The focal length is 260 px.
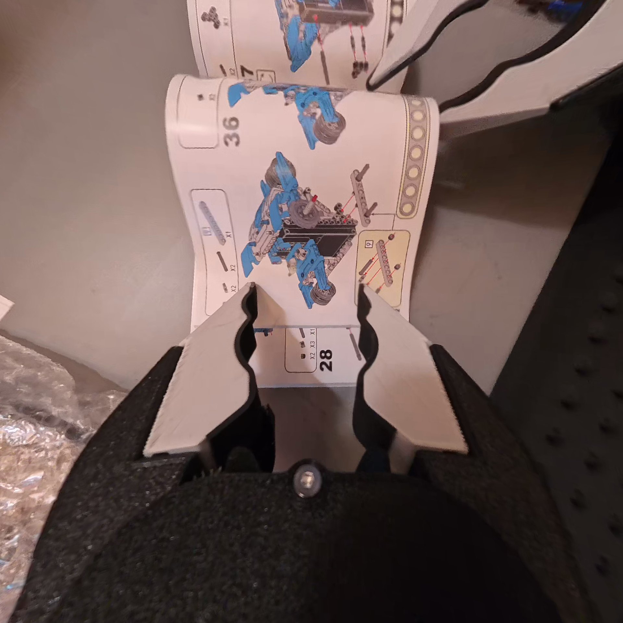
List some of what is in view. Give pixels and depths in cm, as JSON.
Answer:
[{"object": "limp booklet", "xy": [296, 209], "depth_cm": 13.5}]

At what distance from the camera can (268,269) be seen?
0.492 ft

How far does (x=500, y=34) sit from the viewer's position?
7.91 inches

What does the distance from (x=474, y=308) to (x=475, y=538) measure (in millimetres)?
152

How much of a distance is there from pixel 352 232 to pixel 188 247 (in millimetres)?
98

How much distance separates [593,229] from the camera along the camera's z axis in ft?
0.567

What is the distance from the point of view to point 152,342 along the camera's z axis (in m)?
0.148

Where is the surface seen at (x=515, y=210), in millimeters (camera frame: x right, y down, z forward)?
(142, -70, 181)

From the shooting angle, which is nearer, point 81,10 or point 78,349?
point 78,349

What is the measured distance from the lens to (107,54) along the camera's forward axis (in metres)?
0.170

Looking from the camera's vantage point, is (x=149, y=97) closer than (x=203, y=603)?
No

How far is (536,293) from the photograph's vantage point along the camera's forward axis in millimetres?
174

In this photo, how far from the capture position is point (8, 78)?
0.162 metres

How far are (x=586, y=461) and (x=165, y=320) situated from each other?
0.244 m

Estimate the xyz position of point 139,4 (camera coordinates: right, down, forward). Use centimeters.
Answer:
(-11.7, -20.8, 17.7)

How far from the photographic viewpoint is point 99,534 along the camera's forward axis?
0.156ft

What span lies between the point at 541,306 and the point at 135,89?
0.296 m

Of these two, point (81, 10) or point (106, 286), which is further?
point (81, 10)
